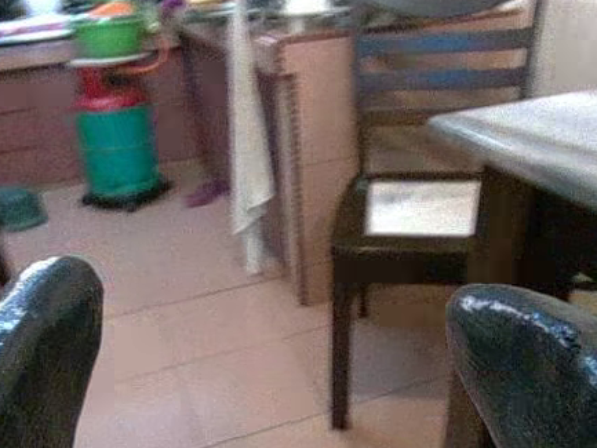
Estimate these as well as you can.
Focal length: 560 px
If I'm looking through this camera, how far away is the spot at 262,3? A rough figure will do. about 1264 millimetres
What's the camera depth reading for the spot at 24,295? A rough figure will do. about 77 millimetres
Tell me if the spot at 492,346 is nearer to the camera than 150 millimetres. yes
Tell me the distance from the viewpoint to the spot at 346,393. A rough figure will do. about 1123 millimetres
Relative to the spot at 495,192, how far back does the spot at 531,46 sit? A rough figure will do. about 588 millimetres
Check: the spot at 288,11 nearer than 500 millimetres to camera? no
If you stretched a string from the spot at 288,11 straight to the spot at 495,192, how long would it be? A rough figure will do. about 770 millimetres
